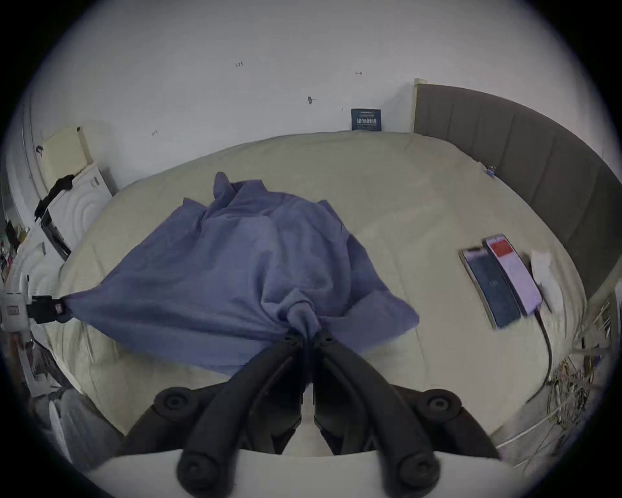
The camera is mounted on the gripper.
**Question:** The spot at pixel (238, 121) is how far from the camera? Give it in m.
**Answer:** Maybe 0.844 metres.

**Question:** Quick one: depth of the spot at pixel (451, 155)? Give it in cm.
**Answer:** Maybe 42.0 centimetres.

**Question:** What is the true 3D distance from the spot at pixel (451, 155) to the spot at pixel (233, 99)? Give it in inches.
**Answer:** Around 42.3 inches, point to point.

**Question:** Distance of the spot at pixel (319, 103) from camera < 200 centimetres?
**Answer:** yes

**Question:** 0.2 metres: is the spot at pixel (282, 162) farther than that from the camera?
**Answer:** yes

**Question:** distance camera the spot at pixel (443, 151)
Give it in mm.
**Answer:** 442 millimetres.

